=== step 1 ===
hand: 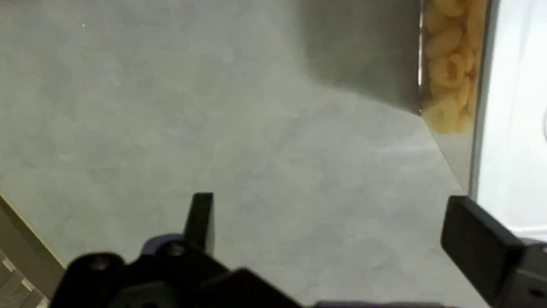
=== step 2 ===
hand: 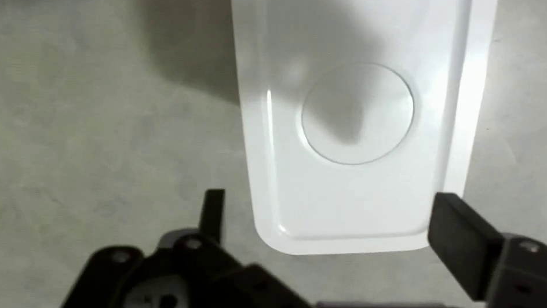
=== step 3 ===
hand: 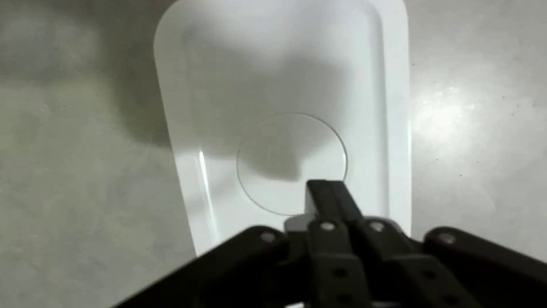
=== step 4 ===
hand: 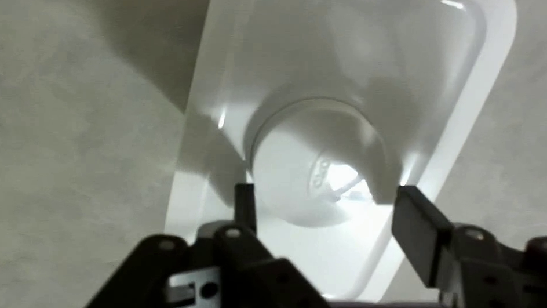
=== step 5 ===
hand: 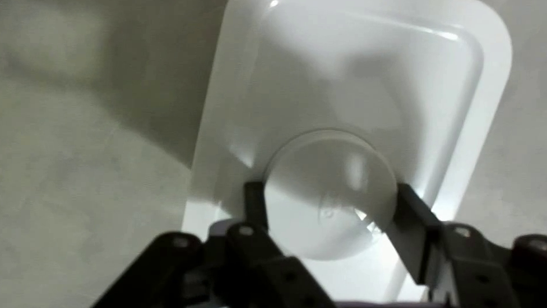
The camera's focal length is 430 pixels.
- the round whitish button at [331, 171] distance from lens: 6 in
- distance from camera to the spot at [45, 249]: 14 in
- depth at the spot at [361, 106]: 6 in
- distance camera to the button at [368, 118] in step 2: 8 in
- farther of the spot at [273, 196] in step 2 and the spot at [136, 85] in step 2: the spot at [136, 85] in step 2
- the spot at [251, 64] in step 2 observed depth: 7 in
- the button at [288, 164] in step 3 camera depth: 8 in
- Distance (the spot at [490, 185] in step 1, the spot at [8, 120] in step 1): 17 in
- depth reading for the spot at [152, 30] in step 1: 15 in
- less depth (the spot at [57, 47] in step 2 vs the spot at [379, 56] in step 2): the spot at [379, 56] in step 2
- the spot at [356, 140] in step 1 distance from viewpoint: 16 in
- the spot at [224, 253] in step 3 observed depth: 4 in
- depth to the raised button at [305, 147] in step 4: 6 in
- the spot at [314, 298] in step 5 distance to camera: 4 in
